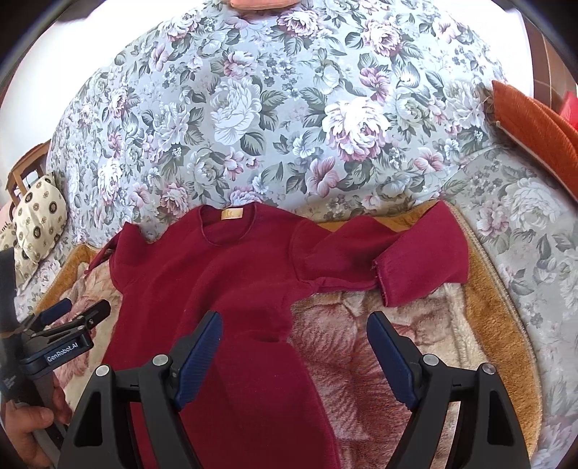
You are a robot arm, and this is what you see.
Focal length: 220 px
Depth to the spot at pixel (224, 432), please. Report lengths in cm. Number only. 15.3
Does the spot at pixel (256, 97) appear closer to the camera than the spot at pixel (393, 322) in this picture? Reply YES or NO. NO
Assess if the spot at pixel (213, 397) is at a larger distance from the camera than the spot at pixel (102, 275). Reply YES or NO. NO
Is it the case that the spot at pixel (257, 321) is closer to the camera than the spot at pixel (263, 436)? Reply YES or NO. NO
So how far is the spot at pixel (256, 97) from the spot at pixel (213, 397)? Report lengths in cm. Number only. 46.3
